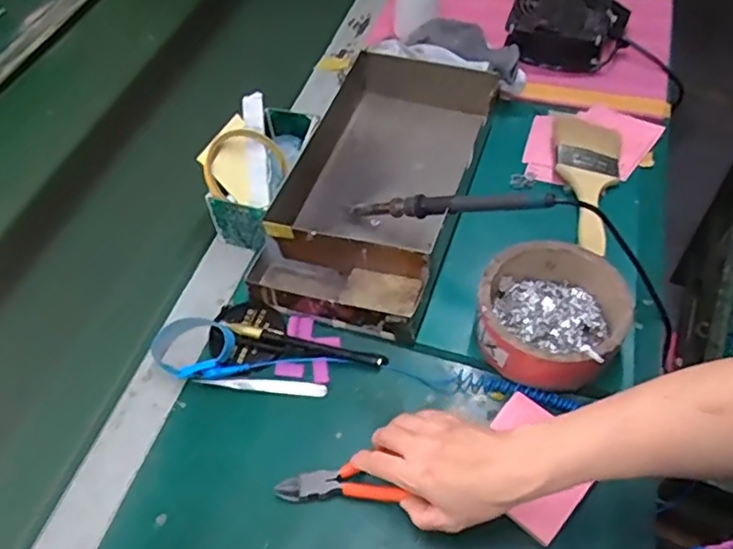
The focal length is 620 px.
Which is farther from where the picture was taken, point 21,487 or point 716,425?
point 21,487

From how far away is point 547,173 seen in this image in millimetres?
672

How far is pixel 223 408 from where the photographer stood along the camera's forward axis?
532mm

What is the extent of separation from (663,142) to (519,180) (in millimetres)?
187

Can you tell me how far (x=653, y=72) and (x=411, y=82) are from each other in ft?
1.011

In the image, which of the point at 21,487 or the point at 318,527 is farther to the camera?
the point at 21,487

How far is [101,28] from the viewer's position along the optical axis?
896mm

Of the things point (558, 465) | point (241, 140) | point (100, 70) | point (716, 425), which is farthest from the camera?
point (100, 70)

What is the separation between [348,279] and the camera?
0.569 meters

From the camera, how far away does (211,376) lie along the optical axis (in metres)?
0.535

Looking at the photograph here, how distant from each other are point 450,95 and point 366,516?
46.0cm

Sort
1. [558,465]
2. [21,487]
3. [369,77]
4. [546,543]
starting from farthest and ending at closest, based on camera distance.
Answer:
[369,77] → [21,487] → [546,543] → [558,465]

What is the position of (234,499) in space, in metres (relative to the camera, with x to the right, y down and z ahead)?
(-0.102, 0.175, 0.486)

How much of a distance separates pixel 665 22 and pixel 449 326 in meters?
0.558

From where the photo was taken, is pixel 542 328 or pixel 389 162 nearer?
pixel 542 328

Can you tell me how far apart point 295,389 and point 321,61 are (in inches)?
18.66

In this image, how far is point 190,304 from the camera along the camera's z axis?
608mm

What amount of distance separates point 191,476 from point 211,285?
0.190 metres

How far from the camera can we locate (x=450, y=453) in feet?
1.400

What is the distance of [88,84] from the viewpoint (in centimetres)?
78.1

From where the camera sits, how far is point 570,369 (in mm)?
492

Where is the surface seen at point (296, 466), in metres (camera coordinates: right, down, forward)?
(-0.057, 0.155, 0.503)

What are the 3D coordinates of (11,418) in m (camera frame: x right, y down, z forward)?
(-0.306, 0.124, 0.539)
